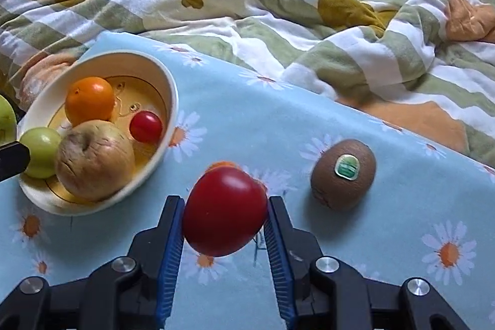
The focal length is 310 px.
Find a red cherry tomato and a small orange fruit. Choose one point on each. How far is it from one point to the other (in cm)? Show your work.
Red cherry tomato: pixel (225, 208), depth: about 10.7 cm
Small orange fruit: pixel (90, 96), depth: about 29.7 cm
Gap in the image plane: about 14.9 cm
Depth gap = 29.7 - 10.7 = 19.0 cm
Straight-line distance = sqrt(gap in the image plane^2 + depth gap^2) = sqrt(14.9^2 + 19.0^2) = 24.1 cm
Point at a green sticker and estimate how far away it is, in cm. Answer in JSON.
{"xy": [348, 165], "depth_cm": 22.9}
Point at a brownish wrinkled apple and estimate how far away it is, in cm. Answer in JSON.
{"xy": [96, 156], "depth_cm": 23.2}
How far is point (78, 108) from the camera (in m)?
0.295
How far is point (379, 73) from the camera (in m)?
0.468
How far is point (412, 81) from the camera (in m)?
0.512
